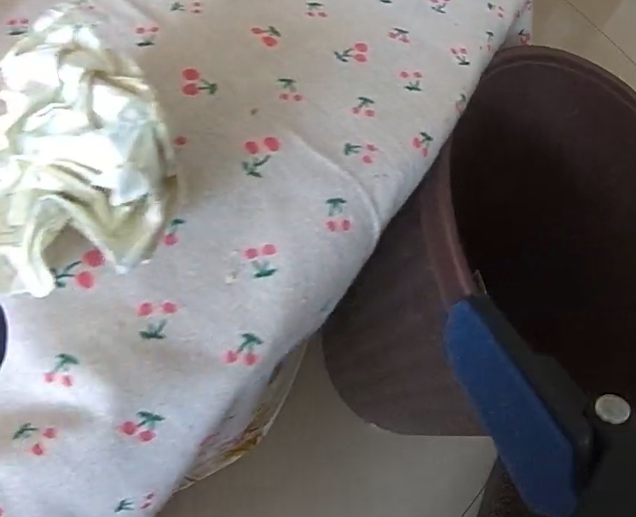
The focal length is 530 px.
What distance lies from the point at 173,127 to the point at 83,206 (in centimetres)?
6.4

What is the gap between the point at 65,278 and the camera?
15.4 centimetres

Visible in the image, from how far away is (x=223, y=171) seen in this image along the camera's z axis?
0.604 feet

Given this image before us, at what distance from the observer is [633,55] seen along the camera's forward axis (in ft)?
2.89

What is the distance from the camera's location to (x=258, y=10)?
225mm

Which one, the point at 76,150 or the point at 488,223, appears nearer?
the point at 76,150

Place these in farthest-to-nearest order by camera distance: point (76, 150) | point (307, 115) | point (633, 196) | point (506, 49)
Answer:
point (633, 196) → point (506, 49) → point (307, 115) → point (76, 150)

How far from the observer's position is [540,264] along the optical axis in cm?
48.3

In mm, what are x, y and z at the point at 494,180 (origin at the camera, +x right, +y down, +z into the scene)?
(153, -61, 433)

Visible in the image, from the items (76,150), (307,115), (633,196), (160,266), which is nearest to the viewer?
(76,150)

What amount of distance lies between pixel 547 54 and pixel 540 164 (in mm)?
107

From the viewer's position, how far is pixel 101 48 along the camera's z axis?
5.58 inches

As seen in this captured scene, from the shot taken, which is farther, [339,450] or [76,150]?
[339,450]

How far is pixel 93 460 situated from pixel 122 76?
11.7 centimetres

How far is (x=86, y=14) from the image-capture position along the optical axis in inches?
7.84

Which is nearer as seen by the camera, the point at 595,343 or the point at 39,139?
the point at 39,139

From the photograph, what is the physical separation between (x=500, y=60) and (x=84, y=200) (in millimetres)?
270

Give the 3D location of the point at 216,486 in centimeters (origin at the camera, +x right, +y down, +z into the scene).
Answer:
(-8.1, 21.0, 43.9)

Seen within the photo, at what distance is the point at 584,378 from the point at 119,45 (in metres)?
0.44

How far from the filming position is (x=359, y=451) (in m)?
0.49

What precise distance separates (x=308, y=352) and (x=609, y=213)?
0.30 meters

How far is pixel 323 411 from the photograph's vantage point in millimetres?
493

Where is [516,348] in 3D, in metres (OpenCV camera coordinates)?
(0.038, 0.018, 0.094)
